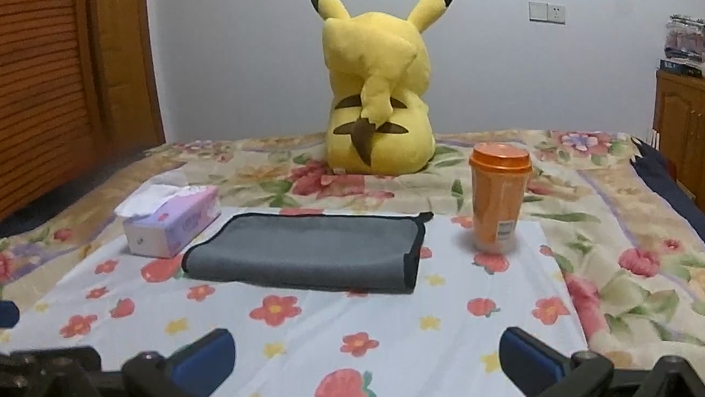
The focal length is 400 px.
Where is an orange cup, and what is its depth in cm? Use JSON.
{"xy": [501, 168], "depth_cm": 45.7}
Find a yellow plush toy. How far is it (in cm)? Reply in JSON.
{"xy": [377, 63], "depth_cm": 72.9}
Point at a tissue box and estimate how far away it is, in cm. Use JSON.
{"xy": [157, 235], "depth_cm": 52.0}
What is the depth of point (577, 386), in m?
0.072
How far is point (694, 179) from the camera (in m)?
1.233
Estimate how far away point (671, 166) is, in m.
0.868
